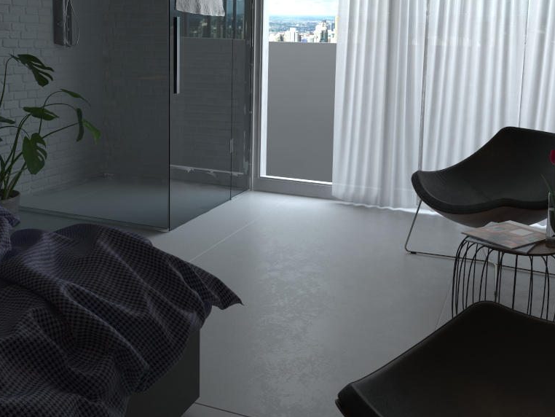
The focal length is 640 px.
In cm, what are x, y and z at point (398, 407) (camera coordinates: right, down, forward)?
(27, 44, 152)

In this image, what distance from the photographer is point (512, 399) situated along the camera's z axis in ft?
5.41

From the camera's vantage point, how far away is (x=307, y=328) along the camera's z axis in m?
2.69

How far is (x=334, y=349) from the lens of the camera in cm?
253

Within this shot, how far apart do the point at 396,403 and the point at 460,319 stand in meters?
0.37

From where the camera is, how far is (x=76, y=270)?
161 cm

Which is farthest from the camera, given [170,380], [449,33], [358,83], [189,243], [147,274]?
[358,83]

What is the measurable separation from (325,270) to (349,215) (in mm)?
1055

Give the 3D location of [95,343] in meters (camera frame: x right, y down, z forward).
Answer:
(-0.39, 0.29, 1.43)

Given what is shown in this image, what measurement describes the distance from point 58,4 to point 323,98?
1.92 meters

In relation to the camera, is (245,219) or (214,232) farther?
(245,219)

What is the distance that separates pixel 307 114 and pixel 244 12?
878 millimetres

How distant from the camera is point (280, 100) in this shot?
15.6 feet

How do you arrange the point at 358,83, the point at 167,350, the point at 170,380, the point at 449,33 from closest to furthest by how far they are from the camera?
the point at 167,350 → the point at 170,380 → the point at 449,33 → the point at 358,83

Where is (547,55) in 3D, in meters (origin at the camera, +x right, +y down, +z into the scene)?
(1.68, -0.95, 3.93)

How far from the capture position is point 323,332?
105 inches

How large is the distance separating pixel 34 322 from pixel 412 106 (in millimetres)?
3389

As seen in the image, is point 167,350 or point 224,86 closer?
point 167,350

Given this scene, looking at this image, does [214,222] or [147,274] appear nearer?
[147,274]

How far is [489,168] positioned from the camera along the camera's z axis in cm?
365

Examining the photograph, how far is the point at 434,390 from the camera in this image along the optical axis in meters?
1.65

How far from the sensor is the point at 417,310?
9.50 ft

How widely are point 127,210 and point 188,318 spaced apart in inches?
95.9
